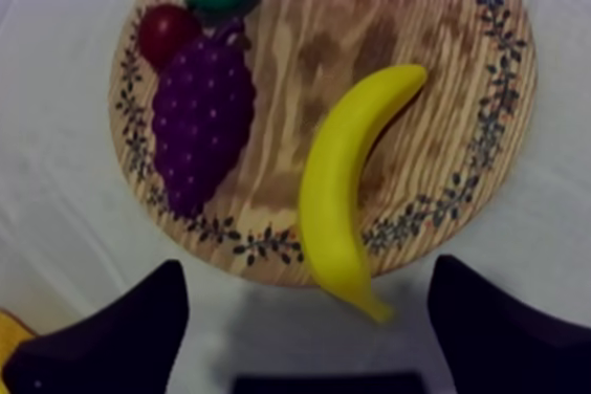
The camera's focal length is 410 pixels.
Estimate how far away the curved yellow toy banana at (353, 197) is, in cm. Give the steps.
Actual size ≈ 14.1 cm
Endpoints: (339, 298), (371, 74)
Size in the image = √((371 − 339)² + (298 − 74)²) = 226 px
Depth = focal length × actual size / size in the image = 410 × 14.1 / 226 = 25.6 cm
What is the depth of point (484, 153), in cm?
24.0
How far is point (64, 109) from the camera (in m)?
0.355
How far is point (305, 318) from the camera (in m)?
0.273
